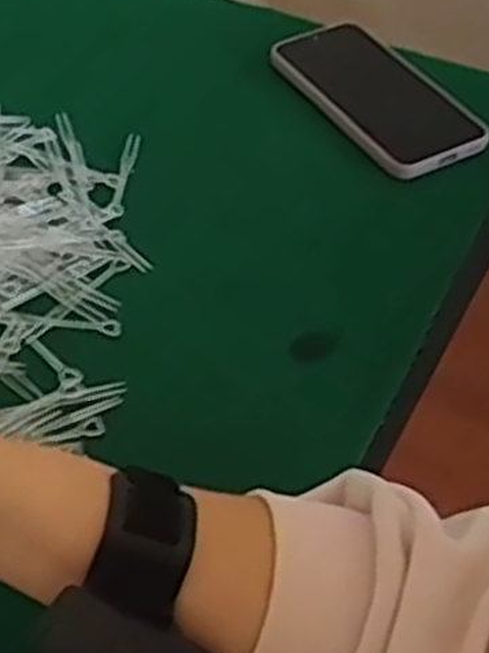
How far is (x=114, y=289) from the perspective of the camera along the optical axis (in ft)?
1.88

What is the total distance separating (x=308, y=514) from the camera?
419 millimetres

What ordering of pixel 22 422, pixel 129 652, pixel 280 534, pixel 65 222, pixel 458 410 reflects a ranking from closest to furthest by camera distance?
pixel 129 652 → pixel 280 534 → pixel 22 422 → pixel 65 222 → pixel 458 410

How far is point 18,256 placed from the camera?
0.57 metres

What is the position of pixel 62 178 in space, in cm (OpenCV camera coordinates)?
(-11.5, -9.4, 63.0)

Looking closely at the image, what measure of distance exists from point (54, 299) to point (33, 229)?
0.177 ft

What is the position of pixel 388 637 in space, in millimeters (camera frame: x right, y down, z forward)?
(52, 115, 388)

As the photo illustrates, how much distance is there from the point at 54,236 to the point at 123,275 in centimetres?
5.1

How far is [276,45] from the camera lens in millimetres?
728

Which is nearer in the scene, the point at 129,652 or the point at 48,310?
the point at 129,652

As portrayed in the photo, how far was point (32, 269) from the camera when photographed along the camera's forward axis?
1.877ft

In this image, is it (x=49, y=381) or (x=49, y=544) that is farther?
(x=49, y=381)

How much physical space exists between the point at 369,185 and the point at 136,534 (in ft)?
1.11

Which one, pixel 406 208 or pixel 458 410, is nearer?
pixel 406 208

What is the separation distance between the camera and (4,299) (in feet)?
1.81

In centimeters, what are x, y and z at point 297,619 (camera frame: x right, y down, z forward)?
(2.0, 11.0, 39.3)

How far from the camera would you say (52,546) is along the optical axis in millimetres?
375

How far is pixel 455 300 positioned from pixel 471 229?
0.08 metres

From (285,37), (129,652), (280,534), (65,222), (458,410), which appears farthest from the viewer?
(458,410)

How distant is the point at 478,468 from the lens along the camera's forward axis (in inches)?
55.00

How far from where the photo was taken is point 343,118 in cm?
67.3

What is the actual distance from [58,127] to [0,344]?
0.20 m

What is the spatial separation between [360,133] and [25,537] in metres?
0.39
